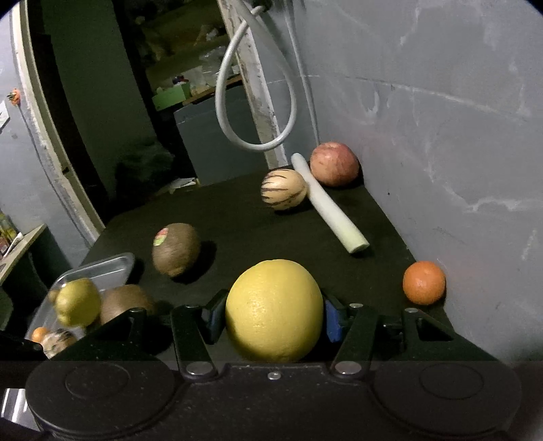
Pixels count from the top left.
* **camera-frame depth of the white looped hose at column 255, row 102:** 61.7 cm.
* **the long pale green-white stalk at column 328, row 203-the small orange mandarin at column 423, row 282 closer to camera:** The small orange mandarin.
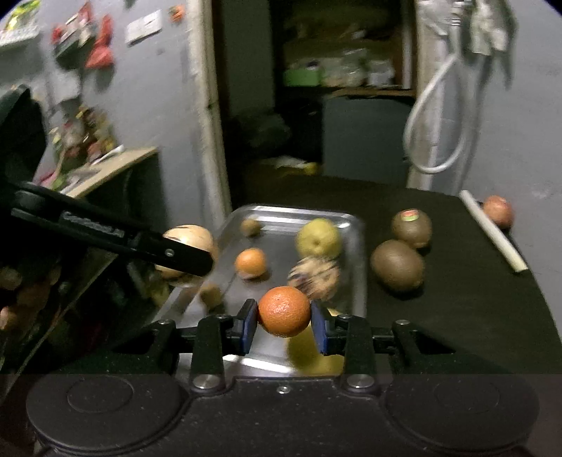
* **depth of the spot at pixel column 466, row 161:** 61.3 cm.
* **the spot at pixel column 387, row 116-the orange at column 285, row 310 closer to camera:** The orange at column 285, row 310.
